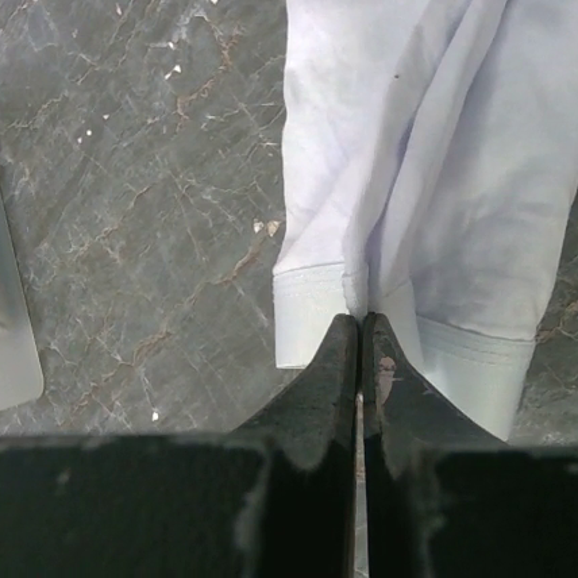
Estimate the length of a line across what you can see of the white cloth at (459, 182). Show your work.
Actual size: about 9.2 cm
Edges: (285, 180), (575, 184)
Size in the image = sqrt((575 - 285)^2 + (184 - 180)^2) = 290 px
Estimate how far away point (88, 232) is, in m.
0.271
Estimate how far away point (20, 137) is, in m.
0.288
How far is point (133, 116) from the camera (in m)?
0.251
